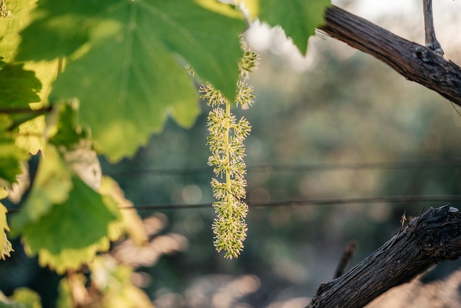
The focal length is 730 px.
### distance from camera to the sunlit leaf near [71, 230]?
around 23.1 inches

